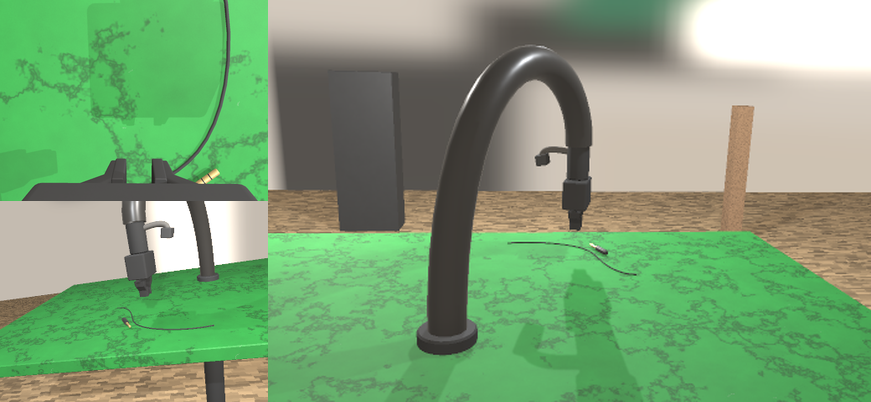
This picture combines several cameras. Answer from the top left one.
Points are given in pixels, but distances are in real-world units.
<question>What's the as-the-crow-flies distance from the point at (262,148) to the point at (60,38)?</question>
<answer>~21.4 centimetres</answer>
<question>From this vantage point, how far off is the point at (60,38)?</question>
<answer>~19.9 centimetres</answer>
<question>From the viewpoint of this shot, is the point at (228,134) under 27 centimetres away? Write 1 for yes and 0 for no.</question>
<answer>1</answer>
